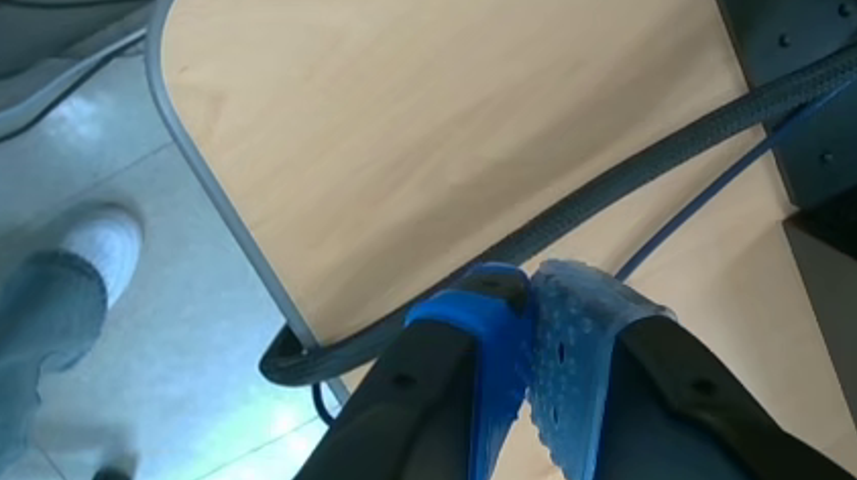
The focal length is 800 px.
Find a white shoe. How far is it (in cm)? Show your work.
Position in the image: (104, 234)
Endpoints: (82, 213), (131, 273)
Span in pixels = √((131 - 82)² + (273 - 213)²) = 77 px
Real span ≈ 10.1 cm
Distance from the camera = focal length × real span / span in pixels = 800 × 10.1 / 77 = 104.9 cm
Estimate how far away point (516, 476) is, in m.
0.422
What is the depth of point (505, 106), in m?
0.363
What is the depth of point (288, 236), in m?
0.372
